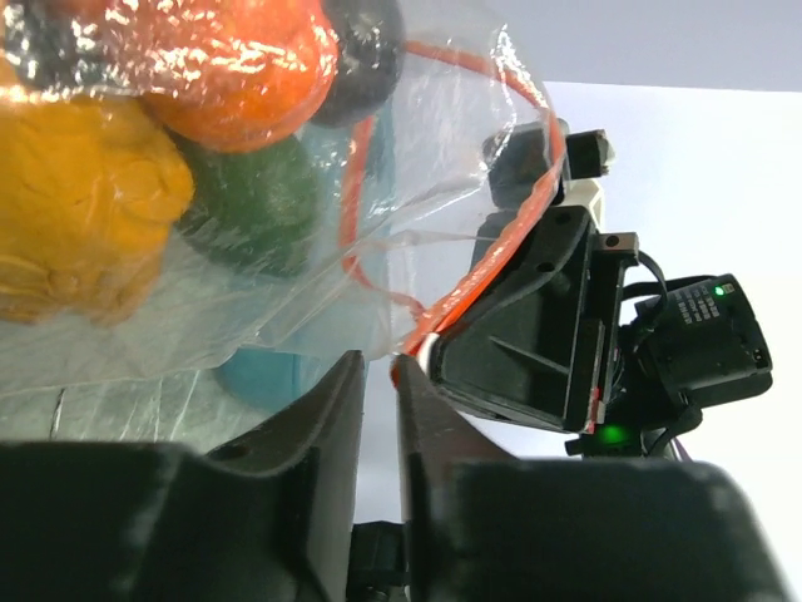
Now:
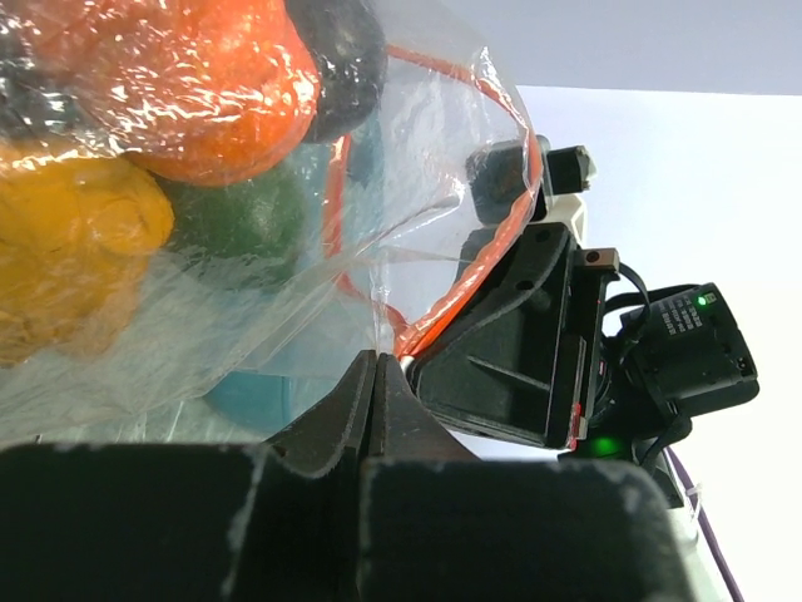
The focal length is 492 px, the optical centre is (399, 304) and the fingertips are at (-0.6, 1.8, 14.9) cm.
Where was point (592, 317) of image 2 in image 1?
[610, 302]
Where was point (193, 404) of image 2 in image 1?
[205, 383]
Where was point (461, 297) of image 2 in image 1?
[487, 275]
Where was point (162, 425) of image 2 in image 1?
[175, 402]
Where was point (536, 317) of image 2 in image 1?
[555, 301]
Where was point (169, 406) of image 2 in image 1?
[183, 382]
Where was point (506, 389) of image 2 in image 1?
[525, 371]
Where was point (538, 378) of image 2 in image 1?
[557, 360]
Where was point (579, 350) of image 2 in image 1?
[598, 334]
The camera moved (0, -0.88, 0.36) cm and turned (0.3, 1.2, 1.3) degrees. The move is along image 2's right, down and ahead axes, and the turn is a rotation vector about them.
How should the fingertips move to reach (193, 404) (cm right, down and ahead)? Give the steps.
Same point in image 1: (205, 383)
Lens distortion: small
Without the rotation = (205, 383) rotated by (-0.3, -1.2, -1.3) degrees = (195, 391)
Shift in y = 391 - 404 = -13 px
Pixels from centre = 391 - 304 = 87 px
Depth = (focal length * move down - pixels from centre * move ahead) / shift = (492 * (-0.88) - 87 * 0.36) / (-13) = (-432.96 - 31.32) / (-13) = -464.28 / (-13) = 35.7 cm
Right of the camera = (x - centre x) * depth / focal length = (193 - 399) * 35.7 / 492 = -14.9 cm
Down from the camera = (y - centre y) * depth / focal length = (404 - 304) * 35.7 / 492 = 7.3 cm
From the fingertips = (right, down, depth) - fingertips = (-14.9, 7.3, 35.7) - (-0.6, 1.8, 14.9) = (-14.3, 5.5, 20.8) cm
Between the fingers? no
